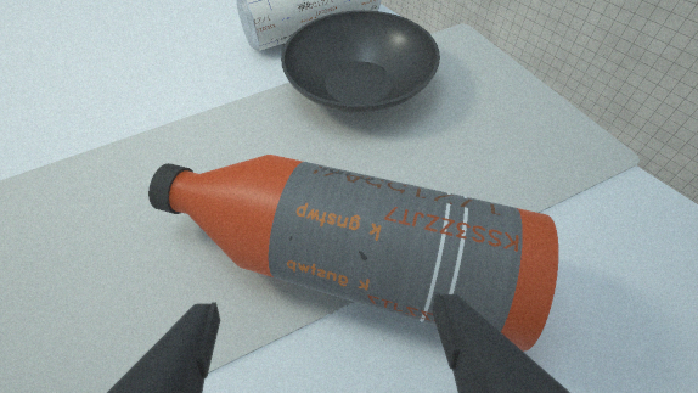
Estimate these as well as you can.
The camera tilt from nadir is 35°.
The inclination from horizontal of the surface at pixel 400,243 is 26°.
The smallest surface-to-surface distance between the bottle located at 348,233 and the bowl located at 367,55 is 2.6in.
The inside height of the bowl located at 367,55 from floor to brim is 1.2in.
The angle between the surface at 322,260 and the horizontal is 57°.
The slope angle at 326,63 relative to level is 31°.
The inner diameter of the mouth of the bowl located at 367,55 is 4.9in.
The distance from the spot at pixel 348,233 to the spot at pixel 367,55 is 9.0in.
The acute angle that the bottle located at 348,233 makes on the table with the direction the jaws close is 20°.
